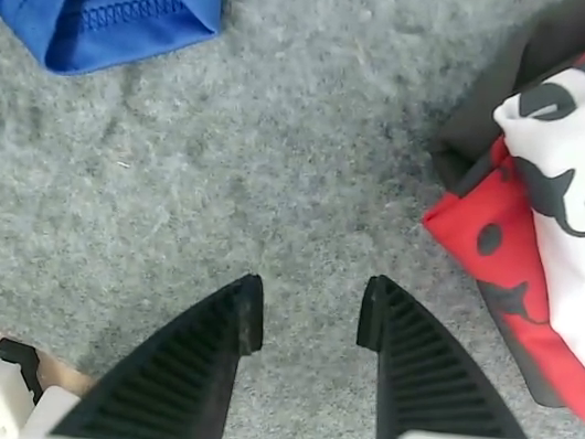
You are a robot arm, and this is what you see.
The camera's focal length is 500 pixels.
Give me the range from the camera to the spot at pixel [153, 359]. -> 98 mm.
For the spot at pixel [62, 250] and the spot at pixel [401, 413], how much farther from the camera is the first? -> 107 mm.
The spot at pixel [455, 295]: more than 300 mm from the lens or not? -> No.
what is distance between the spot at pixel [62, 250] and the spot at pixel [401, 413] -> 153 mm.
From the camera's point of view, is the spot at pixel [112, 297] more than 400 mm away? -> No.
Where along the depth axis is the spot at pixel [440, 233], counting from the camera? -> 156 mm.
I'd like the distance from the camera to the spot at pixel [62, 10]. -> 156 mm.
